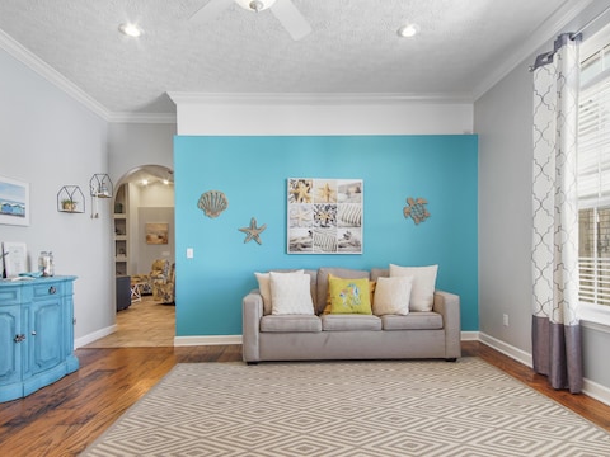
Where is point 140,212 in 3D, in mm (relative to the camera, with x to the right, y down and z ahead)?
(-4172, -404, 10516)

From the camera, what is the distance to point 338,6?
311 cm

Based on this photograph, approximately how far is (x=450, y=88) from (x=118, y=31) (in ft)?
11.5

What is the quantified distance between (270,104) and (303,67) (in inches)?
34.7

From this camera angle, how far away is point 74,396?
3.16 metres

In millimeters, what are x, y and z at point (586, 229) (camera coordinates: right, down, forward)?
(2146, 5, 3111)

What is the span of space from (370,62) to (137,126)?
330 centimetres

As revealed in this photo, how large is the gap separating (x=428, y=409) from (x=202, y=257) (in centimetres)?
308

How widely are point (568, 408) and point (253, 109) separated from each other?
165 inches

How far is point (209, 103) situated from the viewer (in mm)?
4937

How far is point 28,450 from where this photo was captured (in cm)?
229

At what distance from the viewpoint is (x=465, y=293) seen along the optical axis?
4.90 m

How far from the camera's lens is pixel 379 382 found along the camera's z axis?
336cm

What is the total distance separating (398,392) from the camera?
3114mm

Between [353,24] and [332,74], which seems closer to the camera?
[353,24]

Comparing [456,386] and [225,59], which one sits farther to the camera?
[225,59]

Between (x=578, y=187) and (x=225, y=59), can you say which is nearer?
(x=578, y=187)

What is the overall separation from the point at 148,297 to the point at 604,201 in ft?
29.5

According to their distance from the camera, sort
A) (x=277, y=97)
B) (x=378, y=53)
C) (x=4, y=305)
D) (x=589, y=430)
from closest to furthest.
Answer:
1. (x=589, y=430)
2. (x=4, y=305)
3. (x=378, y=53)
4. (x=277, y=97)

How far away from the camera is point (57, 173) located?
175 inches

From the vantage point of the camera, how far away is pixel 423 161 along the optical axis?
16.3 feet

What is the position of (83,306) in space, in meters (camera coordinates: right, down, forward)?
(-2.62, 0.92, 4.91)

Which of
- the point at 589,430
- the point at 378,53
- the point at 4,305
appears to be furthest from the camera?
the point at 378,53
